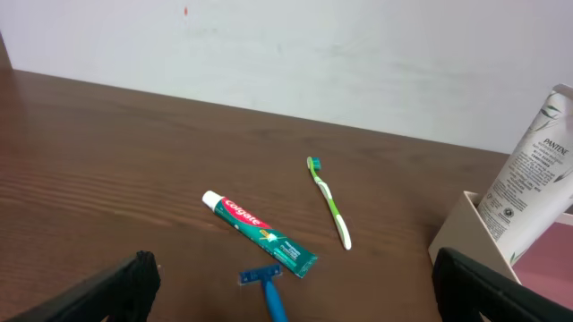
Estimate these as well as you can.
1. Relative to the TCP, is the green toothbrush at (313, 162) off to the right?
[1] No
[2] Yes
2
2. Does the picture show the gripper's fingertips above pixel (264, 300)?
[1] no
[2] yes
2
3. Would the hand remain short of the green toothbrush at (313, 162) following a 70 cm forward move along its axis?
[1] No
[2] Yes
1
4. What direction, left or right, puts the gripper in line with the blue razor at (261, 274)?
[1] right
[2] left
2
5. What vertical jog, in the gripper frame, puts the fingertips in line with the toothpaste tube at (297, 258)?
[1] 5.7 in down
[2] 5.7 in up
1
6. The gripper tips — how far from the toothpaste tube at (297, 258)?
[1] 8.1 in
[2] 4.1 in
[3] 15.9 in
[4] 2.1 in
1
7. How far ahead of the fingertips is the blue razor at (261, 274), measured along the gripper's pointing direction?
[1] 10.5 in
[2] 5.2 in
2
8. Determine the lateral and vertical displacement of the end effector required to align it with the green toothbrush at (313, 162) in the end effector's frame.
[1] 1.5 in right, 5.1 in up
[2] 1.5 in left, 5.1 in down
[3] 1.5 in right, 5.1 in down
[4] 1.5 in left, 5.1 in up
3
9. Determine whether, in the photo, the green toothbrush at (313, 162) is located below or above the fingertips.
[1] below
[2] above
2
